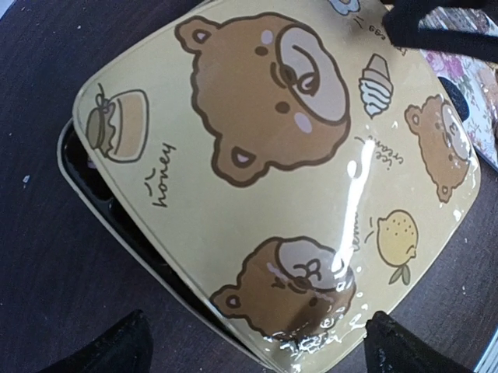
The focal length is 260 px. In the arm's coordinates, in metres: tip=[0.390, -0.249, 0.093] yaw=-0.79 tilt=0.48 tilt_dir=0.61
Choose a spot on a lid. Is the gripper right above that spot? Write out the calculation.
Lid: pixel (272, 155)
Going straight down, the gripper lands at: (256, 319)
Offset right in the picture ≈ 0.006 m
Offset up in the picture ≈ 0.069 m
Picture right, in the arm's axes = (cos(yaw), sin(yaw)) = (cos(-0.79), sin(-0.79)) = (0.704, -0.710)
Picture up, in the arm's axes = (-sin(yaw), cos(yaw)) = (0.710, 0.704)
Move = offset right * picture right + offset up * picture up = 0.006 * (0.704, -0.710) + 0.069 * (0.710, 0.704) = (0.053, 0.044) m
Target = tip + move = (0.390, -0.249) + (0.053, 0.044) = (0.443, -0.205) m
Distance to move = sqrt(0.053^2 + 0.044^2) = 0.069 m
Lined up (within 0.02 m)? 0.069 >= 0.02, so no
